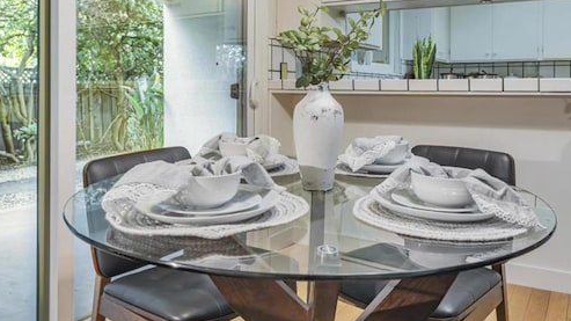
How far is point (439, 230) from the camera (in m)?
0.942
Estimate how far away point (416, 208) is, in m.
1.000
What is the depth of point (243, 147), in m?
1.595
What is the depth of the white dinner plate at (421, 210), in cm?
97.3
